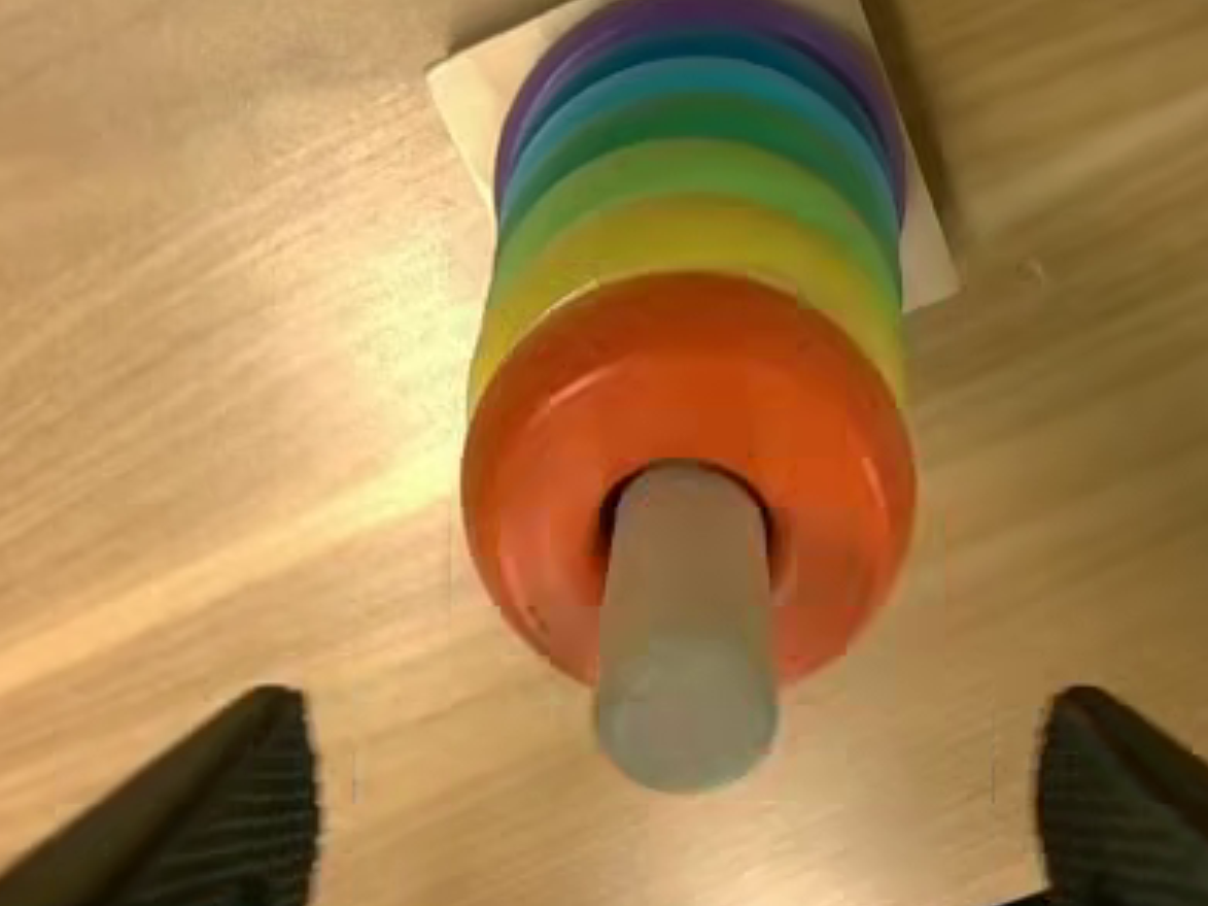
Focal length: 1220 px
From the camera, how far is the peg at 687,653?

~87 millimeters

